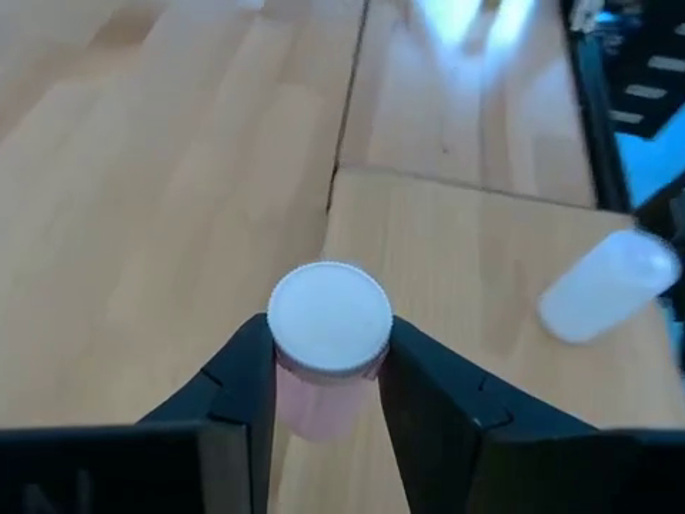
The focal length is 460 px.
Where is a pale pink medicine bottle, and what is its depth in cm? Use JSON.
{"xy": [328, 309], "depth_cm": 10.0}
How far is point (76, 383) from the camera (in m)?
0.265
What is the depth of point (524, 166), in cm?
39.0
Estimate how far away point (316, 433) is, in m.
0.133
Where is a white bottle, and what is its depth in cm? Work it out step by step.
Location: (630, 269)
Edge pixels: (546, 329), (664, 243)
Apparent size = sqrt((664 - 546)^2 + (329 - 243)^2) = 146 px
True size: about 6.7 cm
Distance from the camera = focal length * true size / apparent size = 460 * 6.7 / 146 = 21.1 cm
